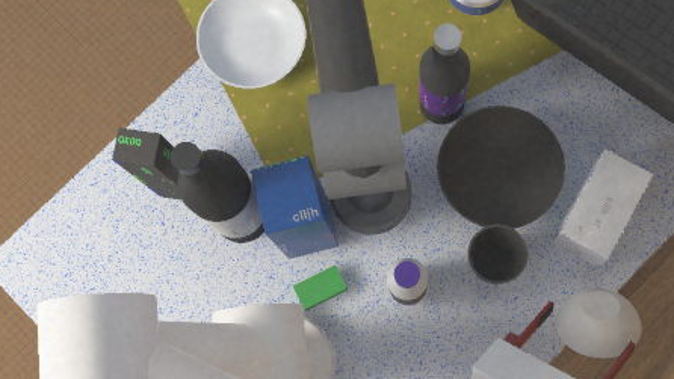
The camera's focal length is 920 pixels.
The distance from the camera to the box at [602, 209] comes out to 110.1 cm.
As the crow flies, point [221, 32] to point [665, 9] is 59.6 cm.
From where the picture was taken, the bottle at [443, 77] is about 106.2 cm away.
